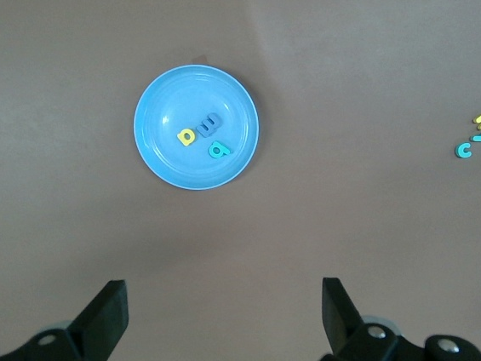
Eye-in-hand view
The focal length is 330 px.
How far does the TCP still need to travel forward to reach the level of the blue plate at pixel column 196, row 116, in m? Roughly 0.384 m ahead of the tips.
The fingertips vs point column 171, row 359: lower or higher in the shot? In the shot, the fingertips appear higher than point column 171, row 359.
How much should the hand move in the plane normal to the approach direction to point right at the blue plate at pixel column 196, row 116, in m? Move 0.073 m left and 0.101 m up.
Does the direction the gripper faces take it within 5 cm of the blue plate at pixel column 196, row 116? No
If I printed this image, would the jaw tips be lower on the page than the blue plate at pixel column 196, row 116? Yes.
